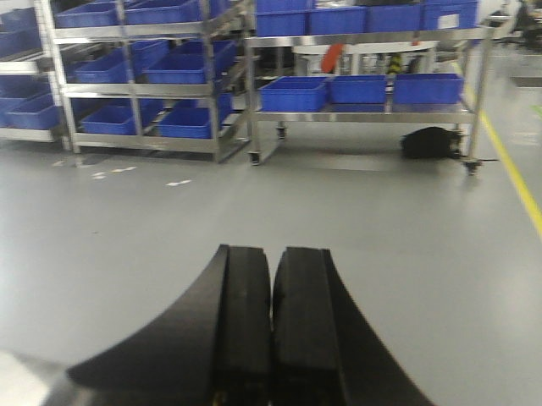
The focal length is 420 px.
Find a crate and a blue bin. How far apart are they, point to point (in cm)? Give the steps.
Crate: at (420, 88), depth ≈ 286.0 cm
Blue bin: at (366, 88), depth ≈ 297.6 cm
Difference in the image plane ≈ 33.8 cm
Depth difference = 297.6 − 286.0 = 11.6 cm
Straight-line distance = √(difference in the image plane² + depth difference²) = √(33.8² + 11.6²) = 35.7 cm
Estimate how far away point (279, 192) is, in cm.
247.9
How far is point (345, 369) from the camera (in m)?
0.072
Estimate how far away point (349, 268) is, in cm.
172.4
